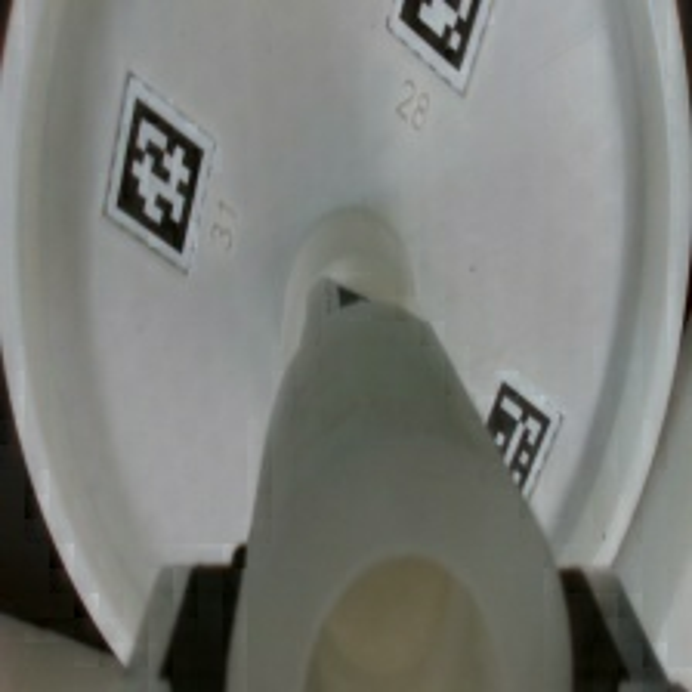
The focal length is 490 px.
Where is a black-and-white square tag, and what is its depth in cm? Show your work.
Location: (162, 162)
Endpoints: (115, 164), (206, 182)
Size in the image = sqrt((206 - 115)**2 + (182 - 164)**2) = 93 px
Real size ~ 2.6 cm
Depth = focal length * real size / size in the image = 490 * 2.6 / 93 = 13.7 cm
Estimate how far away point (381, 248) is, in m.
0.147
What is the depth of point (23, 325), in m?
0.151
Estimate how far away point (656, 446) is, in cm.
16.8
